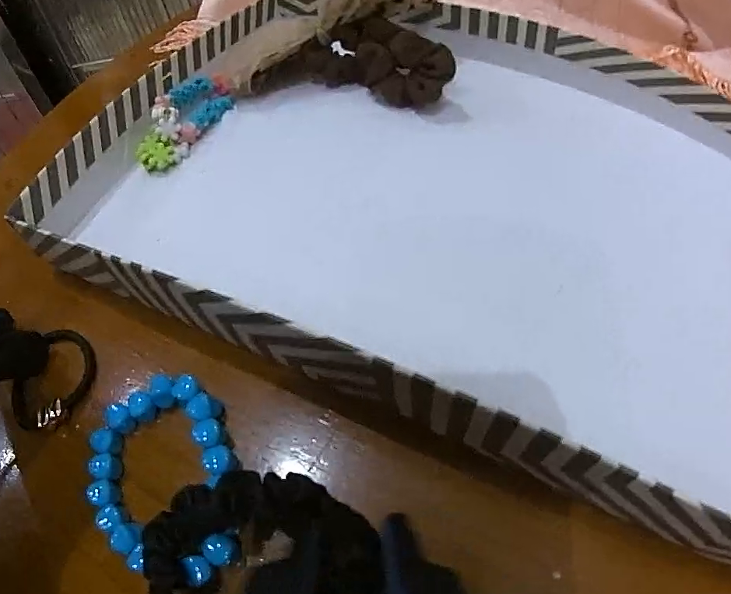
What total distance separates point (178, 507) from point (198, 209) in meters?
0.130

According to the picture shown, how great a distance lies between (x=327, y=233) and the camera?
18.2 cm

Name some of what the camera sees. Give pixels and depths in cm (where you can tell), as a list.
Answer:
- blue bead bracelet (103, 470)
- black scrunchie (240, 493): 11.7 cm
- tray (365, 377): 11.9 cm
- hair tie (84, 369)

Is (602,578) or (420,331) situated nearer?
(602,578)

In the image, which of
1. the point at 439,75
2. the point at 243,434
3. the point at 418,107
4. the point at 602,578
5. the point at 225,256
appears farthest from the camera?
the point at 418,107

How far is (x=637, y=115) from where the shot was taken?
0.225m

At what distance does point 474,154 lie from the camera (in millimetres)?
204

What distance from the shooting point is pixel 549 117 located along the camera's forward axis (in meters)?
0.221

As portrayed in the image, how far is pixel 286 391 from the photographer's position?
0.147 meters

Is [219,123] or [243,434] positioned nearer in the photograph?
[243,434]

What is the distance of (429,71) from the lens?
20.4 cm

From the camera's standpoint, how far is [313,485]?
0.394ft

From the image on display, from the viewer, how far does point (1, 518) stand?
0.418 feet

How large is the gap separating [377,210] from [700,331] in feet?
0.435

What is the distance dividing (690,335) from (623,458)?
60 millimetres

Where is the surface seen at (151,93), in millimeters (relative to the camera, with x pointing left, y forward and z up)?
(111, 225, 116)

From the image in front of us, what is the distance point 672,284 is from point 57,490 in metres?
0.242

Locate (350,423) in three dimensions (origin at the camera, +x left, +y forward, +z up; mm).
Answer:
(4, 139, -38)
